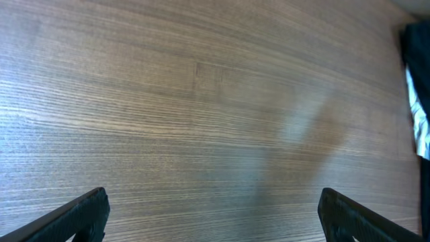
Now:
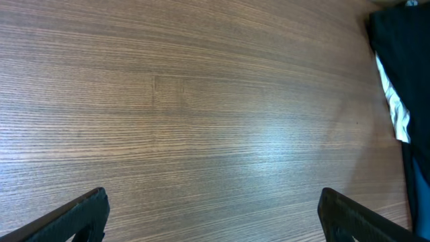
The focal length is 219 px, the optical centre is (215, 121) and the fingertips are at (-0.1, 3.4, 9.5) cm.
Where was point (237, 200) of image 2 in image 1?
[259, 192]
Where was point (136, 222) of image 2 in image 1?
[167, 198]
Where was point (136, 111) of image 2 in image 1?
[177, 94]
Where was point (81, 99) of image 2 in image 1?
[130, 76]
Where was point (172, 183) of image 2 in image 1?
[203, 167]
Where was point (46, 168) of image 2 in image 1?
[94, 136]
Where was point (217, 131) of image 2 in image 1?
[248, 123]
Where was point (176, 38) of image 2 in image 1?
[219, 29]
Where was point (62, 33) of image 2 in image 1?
[119, 11]
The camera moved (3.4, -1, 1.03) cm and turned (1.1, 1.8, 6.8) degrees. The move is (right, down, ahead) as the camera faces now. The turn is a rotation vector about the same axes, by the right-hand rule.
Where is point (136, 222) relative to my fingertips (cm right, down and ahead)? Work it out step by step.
In image 1: (167, 198)
Lens distortion: small
With the camera's turn undone = (167, 198) rotated by (-1.1, -1.8, -6.8) degrees = (169, 209)
Parallax in x = 169 - 136 = 33 px
Pixels from centre = 169 - 215 = -46 px
Depth = (focal length * move right - pixels from centre * move ahead) / parallax = (219 * 3.4 - (-46) * 1.03) / 33 = (744.6 - (-47.38)) / 33 = 791.98 / 33 = 24.0 cm
Right of the camera = (x - centre x) * depth / focal length = (136 - 215) * 24.0 / 219 = -8.7 cm
Down from the camera = (y - centre y) * depth / focal length = (222 - 121) * 24.0 / 219 = 11.1 cm
From the fingertips = (right, down, depth) - fingertips = (-8.7, 11.1, 24.0) - (-0.1, 3.4, 9.5) = (-8.6, 7.7, 14.5) cm
If I closed now, would that point be between the fingertips? no
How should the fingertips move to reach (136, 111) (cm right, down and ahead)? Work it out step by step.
In image 1: (177, 94)
Lens distortion: small
With the camera's turn undone = (177, 94) rotated by (-1.1, -1.8, -6.8) degrees = (167, 103)
Parallax in x = 167 - 136 = 31 px
Pixels from centre = 167 - 215 = -48 px
Depth = (focal length * move right - pixels from centre * move ahead) / parallax = (219 * 3.4 - (-48) * 1.03) / 31 = (744.6 - (-49.44)) / 31 = 794.04 / 31 = 25.6 cm
Right of the camera = (x - centre x) * depth / focal length = (136 - 215) * 25.6 / 219 = -9.2 cm
Down from the camera = (y - centre y) * depth / focal length = (111 - 121) * 25.6 / 219 = -1.2 cm
From the fingertips = (right, down, depth) - fingertips = (-9.2, -1.2, 25.6) - (-0.1, 3.4, 9.5) = (-9.1, -4.6, 16.1) cm
If I closed now, would that point be between the fingertips? no
